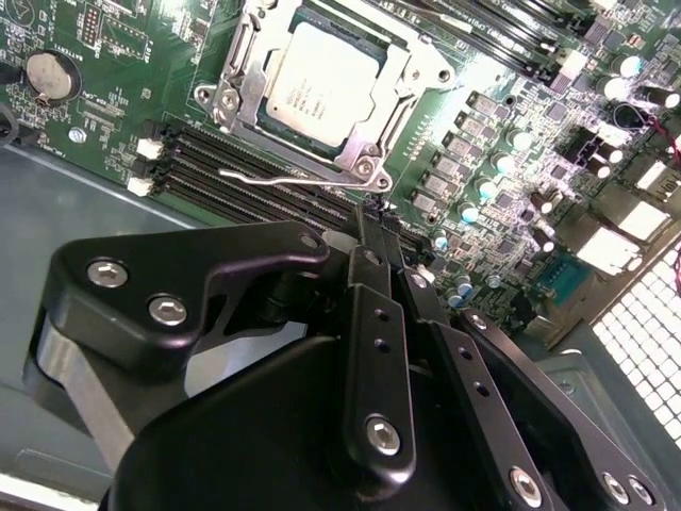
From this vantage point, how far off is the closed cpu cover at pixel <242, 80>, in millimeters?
The depth is 185 millimeters.
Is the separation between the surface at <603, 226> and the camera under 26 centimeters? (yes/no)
Yes.
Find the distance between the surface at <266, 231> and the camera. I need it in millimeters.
The depth is 106 millimeters.
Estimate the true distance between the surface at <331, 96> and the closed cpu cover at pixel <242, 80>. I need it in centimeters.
Roughly 4.0 centimeters in a straight line.
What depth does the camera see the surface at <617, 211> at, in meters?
About 0.189 meters from the camera.
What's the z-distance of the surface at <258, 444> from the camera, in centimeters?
Looks like 6.2 centimeters.
